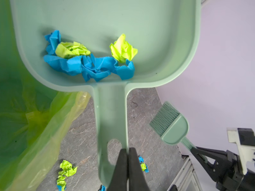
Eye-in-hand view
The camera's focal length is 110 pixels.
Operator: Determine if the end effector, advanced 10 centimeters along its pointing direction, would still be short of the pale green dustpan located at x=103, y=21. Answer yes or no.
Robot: no
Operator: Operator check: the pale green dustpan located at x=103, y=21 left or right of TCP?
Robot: Left.
